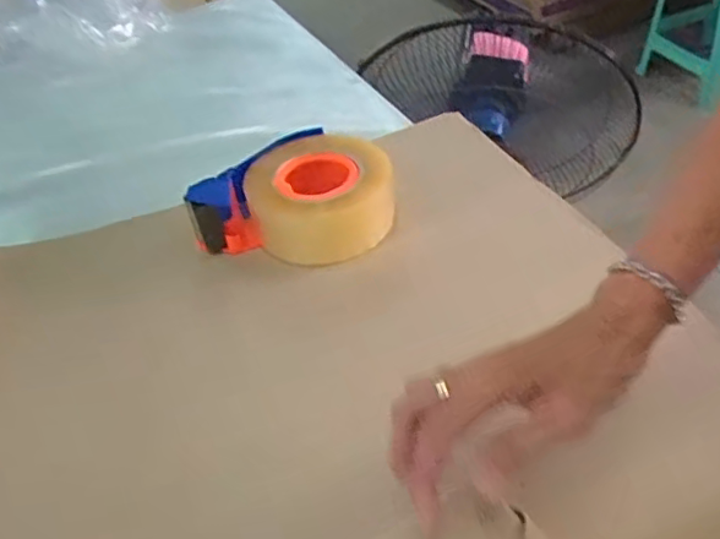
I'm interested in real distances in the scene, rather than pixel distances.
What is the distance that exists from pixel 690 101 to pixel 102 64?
1.791 m

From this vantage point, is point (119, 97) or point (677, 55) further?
point (677, 55)

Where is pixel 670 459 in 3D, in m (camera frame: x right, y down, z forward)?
(0.179, 0.110, 0.399)

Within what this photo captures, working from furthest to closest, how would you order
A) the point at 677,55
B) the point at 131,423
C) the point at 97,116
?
the point at 677,55 > the point at 97,116 > the point at 131,423

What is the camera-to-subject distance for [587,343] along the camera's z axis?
14.03 inches

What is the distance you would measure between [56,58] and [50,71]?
2.0 centimetres

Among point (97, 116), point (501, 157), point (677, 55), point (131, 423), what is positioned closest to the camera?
point (131, 423)

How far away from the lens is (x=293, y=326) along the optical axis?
0.582 metres

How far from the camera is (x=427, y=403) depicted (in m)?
0.359

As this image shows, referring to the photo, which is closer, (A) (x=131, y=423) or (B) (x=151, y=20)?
(A) (x=131, y=423)

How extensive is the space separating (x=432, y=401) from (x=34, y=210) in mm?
549

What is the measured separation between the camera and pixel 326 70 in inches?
33.30

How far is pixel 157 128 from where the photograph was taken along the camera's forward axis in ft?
2.575

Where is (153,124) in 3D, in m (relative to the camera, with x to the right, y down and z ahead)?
(-0.238, -0.167, 0.797)

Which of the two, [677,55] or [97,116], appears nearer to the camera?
[97,116]

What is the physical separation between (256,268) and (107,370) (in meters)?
0.150

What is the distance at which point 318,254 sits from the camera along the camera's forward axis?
1.893ft

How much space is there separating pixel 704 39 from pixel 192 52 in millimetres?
1761

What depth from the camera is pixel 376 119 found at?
29.59 inches

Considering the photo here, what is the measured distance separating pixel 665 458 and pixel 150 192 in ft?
1.915

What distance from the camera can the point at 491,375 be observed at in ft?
1.181

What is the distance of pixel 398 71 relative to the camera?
95.6 centimetres

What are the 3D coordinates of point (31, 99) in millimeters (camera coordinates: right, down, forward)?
(-440, -227, 927)
